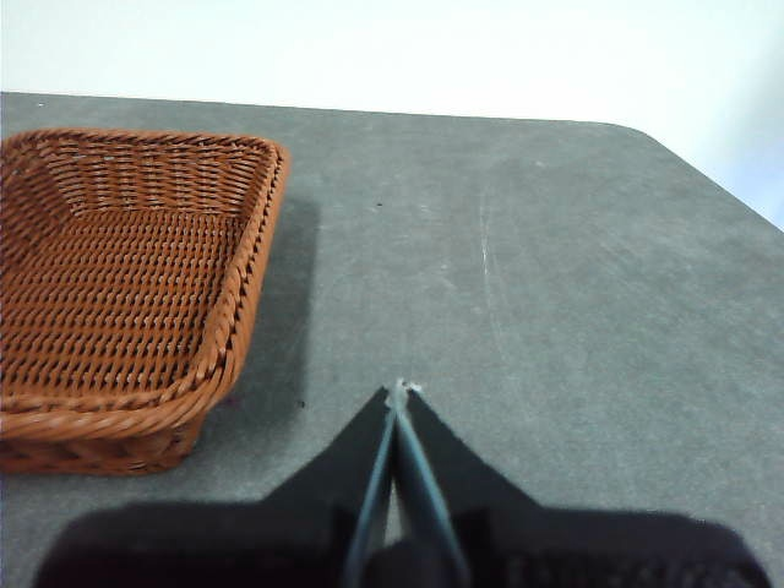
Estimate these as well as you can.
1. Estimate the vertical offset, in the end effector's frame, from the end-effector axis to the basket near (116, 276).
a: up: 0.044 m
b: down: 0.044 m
b
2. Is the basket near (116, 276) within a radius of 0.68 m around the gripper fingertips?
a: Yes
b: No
a
